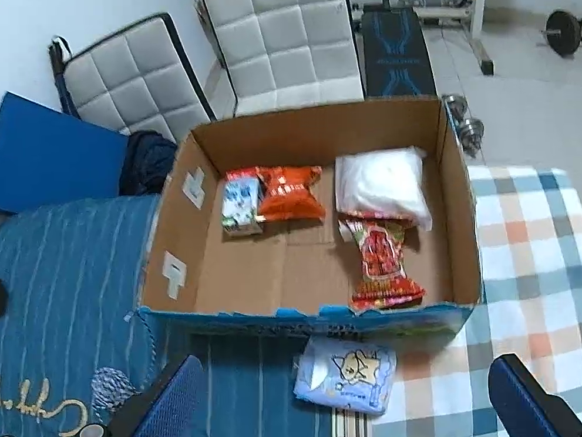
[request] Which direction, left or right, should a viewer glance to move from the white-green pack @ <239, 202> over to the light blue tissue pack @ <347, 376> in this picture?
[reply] Right
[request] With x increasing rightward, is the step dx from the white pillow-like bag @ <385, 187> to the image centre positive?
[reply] No
